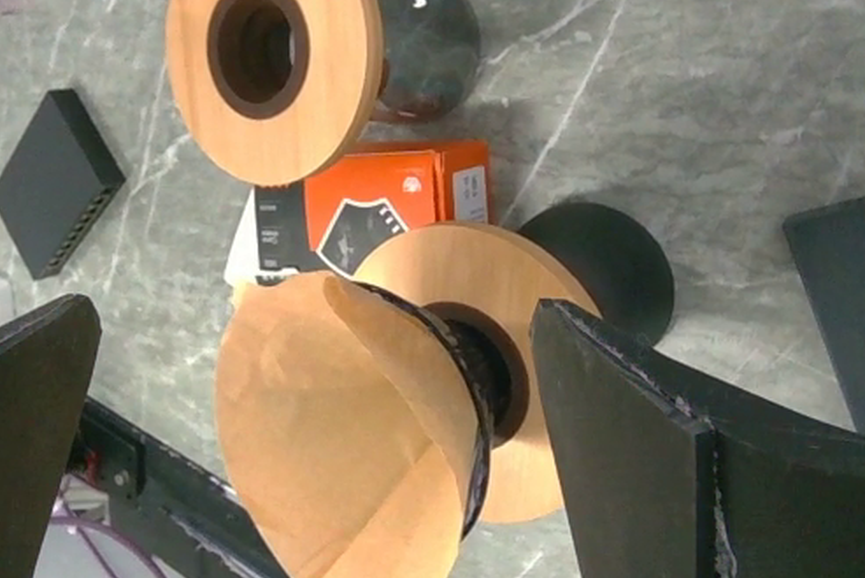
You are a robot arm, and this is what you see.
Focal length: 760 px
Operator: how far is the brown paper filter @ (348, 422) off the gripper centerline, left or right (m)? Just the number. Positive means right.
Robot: +0.007
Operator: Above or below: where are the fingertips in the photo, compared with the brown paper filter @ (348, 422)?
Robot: above
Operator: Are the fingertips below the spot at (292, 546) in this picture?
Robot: no
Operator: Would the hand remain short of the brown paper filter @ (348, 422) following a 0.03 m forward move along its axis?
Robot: yes
